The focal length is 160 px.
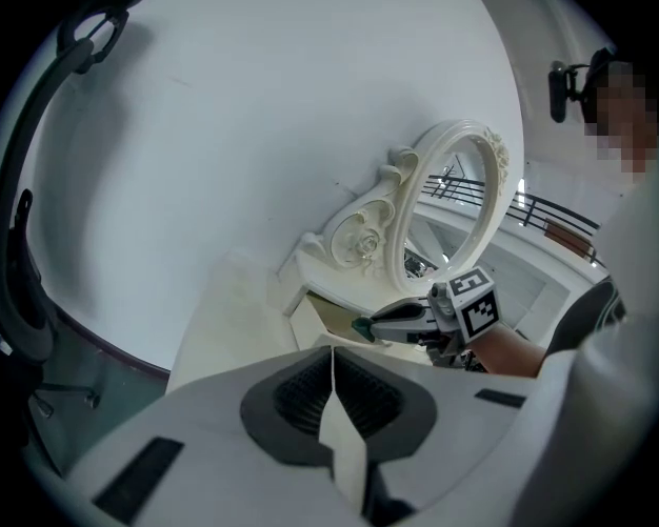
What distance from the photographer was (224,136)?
0.218 m

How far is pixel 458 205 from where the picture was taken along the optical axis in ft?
8.433

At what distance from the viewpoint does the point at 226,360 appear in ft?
0.464

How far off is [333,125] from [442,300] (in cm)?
38.2

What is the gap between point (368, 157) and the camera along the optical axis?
31.8 cm

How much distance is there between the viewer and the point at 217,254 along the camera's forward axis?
308mm

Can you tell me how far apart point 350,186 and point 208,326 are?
0.362 m

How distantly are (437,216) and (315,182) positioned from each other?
3.446m

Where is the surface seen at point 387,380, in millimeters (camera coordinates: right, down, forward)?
(27, 54, 60)

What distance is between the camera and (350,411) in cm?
8.1

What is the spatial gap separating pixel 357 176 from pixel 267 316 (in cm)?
33.9

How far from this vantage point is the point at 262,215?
0.308 meters

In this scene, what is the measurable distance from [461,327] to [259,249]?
15.20 inches

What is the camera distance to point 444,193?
3.479m

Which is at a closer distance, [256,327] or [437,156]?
[256,327]

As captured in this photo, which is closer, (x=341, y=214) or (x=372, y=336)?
(x=372, y=336)

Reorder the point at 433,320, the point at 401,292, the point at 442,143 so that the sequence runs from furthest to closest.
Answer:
1. the point at 401,292
2. the point at 442,143
3. the point at 433,320

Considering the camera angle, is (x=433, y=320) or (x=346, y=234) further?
(x=346, y=234)

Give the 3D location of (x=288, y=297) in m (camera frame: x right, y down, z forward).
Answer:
(-0.073, 0.061, 0.277)

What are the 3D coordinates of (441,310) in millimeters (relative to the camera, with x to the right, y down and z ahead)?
(162, 68, 196)

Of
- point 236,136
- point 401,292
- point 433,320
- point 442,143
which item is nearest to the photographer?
point 433,320

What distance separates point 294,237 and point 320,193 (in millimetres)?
112

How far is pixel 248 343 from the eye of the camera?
0.180m
